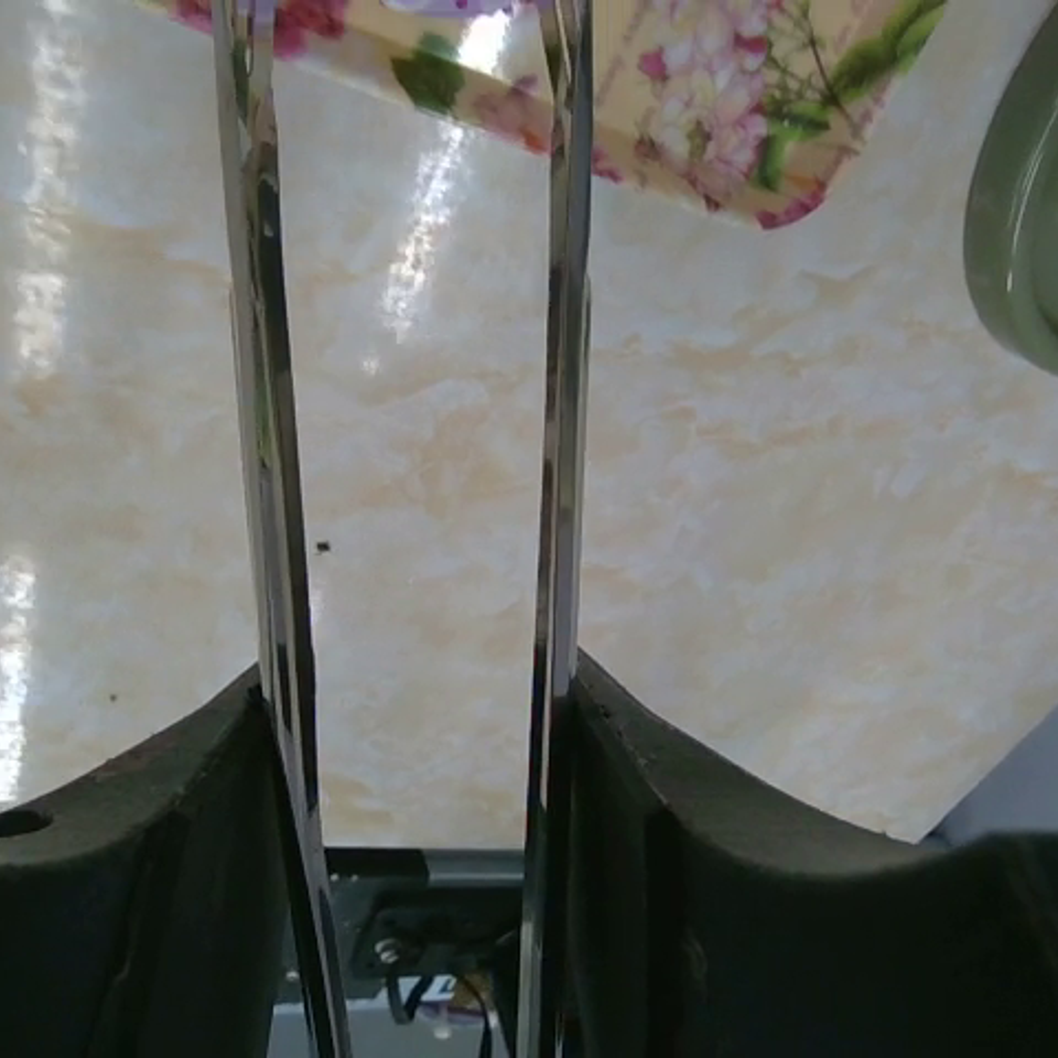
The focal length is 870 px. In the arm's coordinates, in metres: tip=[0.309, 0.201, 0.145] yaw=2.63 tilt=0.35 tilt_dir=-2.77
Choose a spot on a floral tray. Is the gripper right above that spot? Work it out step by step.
Floral tray: at (737, 104)
Spot straight below the gripper: (333, 355)
Gap right in the image ≈ 0.112 m
Gap up in the image ≈ 0.066 m
Image right, in the arm's axes = (cos(yaw), sin(yaw)) = (cos(2.63), sin(2.63)) = (-0.872, 0.490)
Image up, in the arm's axes = (-sin(yaw), cos(yaw)) = (-0.490, -0.872)
Move = gap right × image right + gap up × image up = 0.112 × (-0.872, 0.490) + 0.066 × (-0.490, -0.872) = (-0.130, -0.003) m
New position = tip + move = (0.309, 0.201) + (-0.130, -0.003) = (0.179, 0.198) m
Distance to move = √((-0.130)² + (-0.003)²) = 0.130 m
Lined up (within 0.02 m)? 0.130 ≥ 0.02, so no
